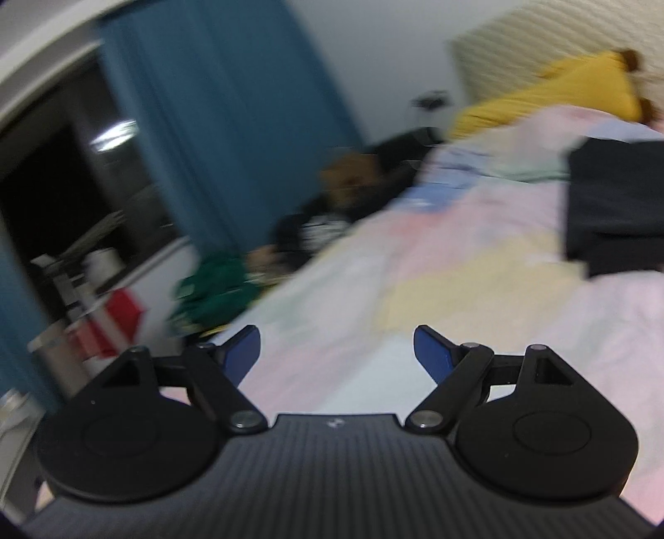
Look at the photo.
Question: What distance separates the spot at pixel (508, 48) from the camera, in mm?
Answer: Depth: 807 mm.

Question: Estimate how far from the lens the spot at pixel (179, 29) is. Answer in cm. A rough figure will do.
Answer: Approximately 140 cm.

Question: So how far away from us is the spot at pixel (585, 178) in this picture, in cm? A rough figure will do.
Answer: About 35 cm from the camera.

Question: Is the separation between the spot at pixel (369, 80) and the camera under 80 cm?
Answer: no

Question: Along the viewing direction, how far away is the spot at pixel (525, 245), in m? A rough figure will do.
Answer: The spot at pixel (525, 245) sits about 0.42 m away.

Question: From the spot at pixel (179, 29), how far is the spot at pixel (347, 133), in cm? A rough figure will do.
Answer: Close to 144 cm.

